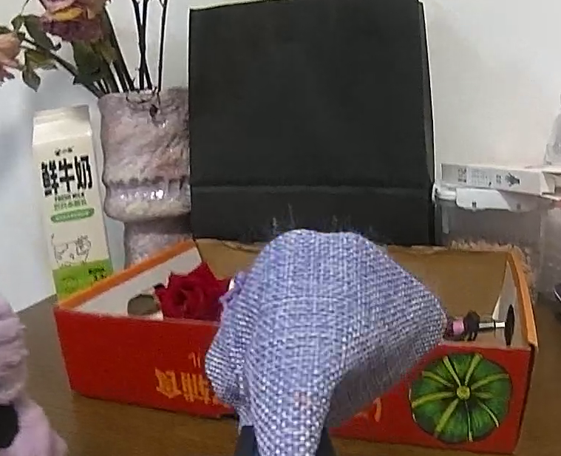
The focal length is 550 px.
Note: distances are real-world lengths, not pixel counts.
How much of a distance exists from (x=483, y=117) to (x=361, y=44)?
0.179m

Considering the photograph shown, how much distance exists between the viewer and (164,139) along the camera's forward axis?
59.8 cm

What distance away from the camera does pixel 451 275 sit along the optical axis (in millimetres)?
498

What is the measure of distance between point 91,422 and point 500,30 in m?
0.565

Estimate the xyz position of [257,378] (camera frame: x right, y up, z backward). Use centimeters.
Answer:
(-0.5, -3.5, -12.5)

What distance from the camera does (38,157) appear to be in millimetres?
588

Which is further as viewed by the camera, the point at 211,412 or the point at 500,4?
the point at 500,4

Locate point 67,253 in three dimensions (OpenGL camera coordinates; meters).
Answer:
(-0.250, -0.025, -0.613)

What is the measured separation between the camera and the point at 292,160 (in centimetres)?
55.5

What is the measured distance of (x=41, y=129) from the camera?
1.972 ft

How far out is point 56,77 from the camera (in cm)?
77.1

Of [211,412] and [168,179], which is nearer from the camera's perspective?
[211,412]

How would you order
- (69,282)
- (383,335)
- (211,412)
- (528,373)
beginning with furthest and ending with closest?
(69,282), (211,412), (528,373), (383,335)

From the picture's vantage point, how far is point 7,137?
0.826m

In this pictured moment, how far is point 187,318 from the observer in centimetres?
37.1

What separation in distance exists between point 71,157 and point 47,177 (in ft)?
0.119

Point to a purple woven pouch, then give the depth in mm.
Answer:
(319, 325), 131 mm

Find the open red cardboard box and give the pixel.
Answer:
(465, 389)

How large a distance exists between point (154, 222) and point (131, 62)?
0.251m
